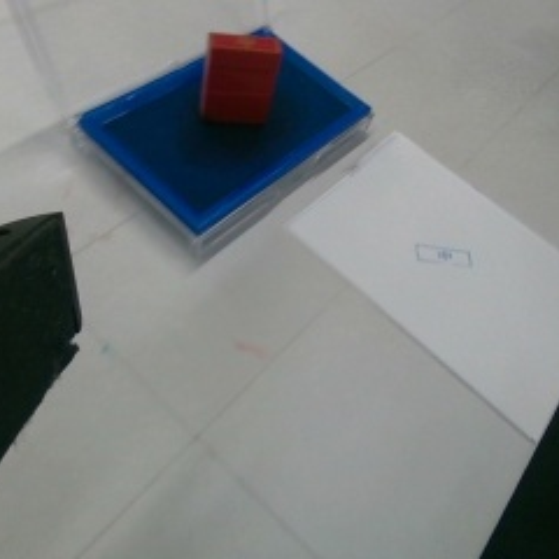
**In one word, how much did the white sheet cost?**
Unknown

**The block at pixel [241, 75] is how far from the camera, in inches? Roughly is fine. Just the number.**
9

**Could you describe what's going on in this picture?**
A red block stands on a blue, dark-centred pad in a clear case, resting on a pale surface with faint lines. Beside it lies a white sheet with a small blue rectangular mark on it. Dark shapes, likely parts of a gripper, poke in at the left and lower right edges.

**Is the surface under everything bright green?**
No, the surface is a pale greyish white.

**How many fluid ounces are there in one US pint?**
16 fluid ounces

